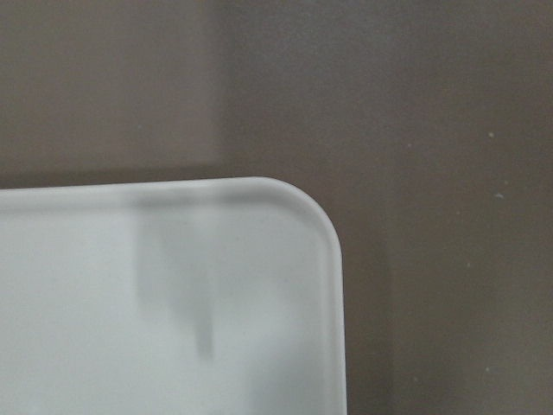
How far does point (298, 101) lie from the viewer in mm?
170

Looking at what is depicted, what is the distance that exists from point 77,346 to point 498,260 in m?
0.20

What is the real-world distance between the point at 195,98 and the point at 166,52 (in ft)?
0.08

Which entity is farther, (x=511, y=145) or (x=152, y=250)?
(x=152, y=250)

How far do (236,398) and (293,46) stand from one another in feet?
0.52

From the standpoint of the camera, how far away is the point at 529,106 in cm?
16.0

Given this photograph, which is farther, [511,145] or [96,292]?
[96,292]

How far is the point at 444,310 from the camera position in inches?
6.74

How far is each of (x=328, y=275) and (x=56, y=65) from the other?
155 mm

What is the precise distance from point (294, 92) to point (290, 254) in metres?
0.07

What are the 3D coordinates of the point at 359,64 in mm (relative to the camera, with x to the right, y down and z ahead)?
(34, -59, 166)

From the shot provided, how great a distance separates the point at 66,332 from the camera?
19.0 cm

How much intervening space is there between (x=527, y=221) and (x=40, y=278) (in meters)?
0.22

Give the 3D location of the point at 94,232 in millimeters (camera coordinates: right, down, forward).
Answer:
(-84, 12, 185)

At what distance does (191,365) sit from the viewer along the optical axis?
18.5 cm

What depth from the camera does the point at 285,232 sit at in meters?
0.17

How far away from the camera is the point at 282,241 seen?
17.4 centimetres

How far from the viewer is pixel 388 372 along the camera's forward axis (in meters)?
0.18

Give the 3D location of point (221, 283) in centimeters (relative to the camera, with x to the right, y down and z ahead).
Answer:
(-2.5, 3.5, 18.0)

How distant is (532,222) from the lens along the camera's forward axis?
16.4 centimetres
